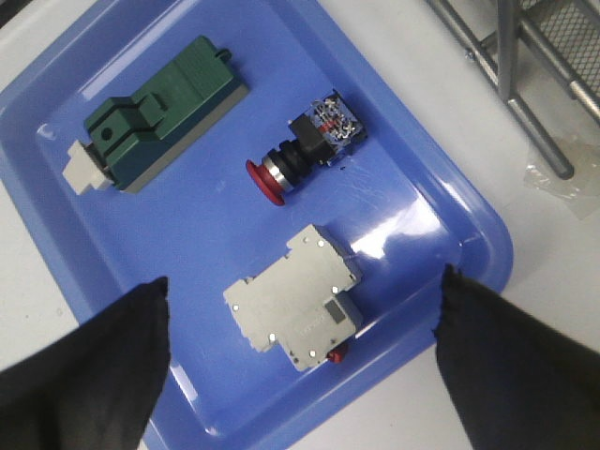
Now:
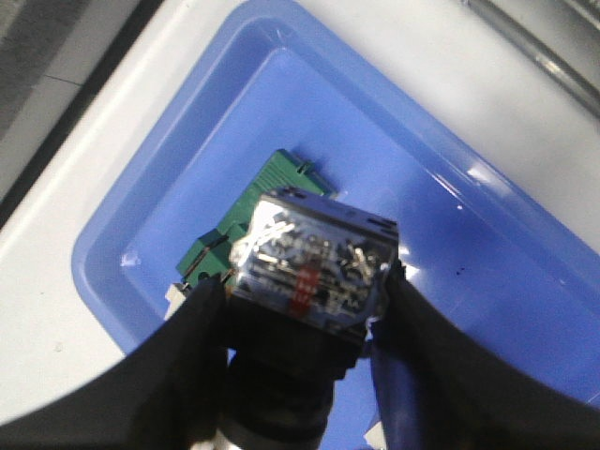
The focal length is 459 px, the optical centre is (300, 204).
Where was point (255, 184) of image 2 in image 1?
[175, 62]
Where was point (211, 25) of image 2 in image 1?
out of view
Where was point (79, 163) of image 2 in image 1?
[19, 38]
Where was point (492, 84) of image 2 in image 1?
[390, 17]
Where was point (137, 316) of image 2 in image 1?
[41, 180]
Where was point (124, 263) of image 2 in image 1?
[41, 134]
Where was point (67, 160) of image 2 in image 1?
[9, 35]
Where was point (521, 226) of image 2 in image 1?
[386, 122]
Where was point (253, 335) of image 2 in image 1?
moved
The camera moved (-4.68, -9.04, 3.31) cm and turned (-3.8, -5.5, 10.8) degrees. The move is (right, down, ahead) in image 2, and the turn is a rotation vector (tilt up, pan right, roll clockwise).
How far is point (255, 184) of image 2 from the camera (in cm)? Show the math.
In image 1: (175, 62)
Lens distortion: small
With the camera's turn undone = (175, 62) rotated by (3.8, 5.5, -10.8) degrees = (192, 54)
Disparity in y = 54 - 184 = -130 px
Pixels from centre = 54 - 204 = -150 px
Depth = (focal length * move down - pixels from centre * move ahead) / disparity = (459 * (-9.04) - (-150) * 3.31) / (-130) = (-4149.36 - (-496.5)) / (-130) = -3652.86 / (-130) = 28.1 cm
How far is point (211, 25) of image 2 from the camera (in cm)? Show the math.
In image 1: out of view, so can't triangulate
Depth ≈ 32.5 cm
